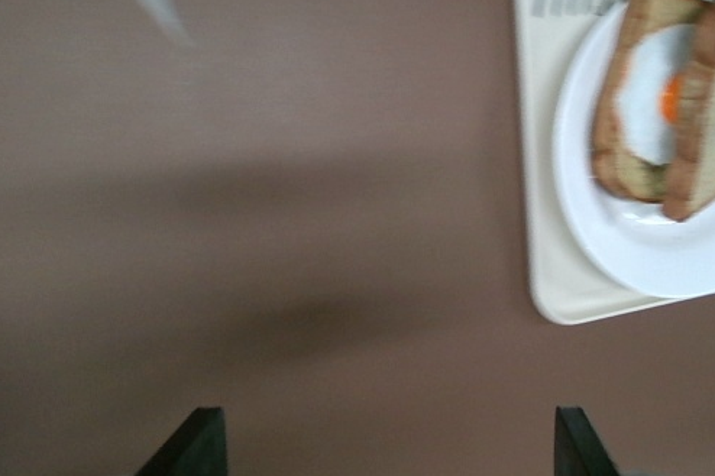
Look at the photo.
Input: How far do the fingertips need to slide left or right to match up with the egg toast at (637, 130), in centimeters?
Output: right: 15.1
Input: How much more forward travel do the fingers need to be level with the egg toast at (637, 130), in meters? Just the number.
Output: 0.221
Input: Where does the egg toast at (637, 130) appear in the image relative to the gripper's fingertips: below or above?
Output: Above.
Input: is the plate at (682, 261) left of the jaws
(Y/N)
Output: N.
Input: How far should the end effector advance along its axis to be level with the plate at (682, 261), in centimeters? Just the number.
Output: 27.2
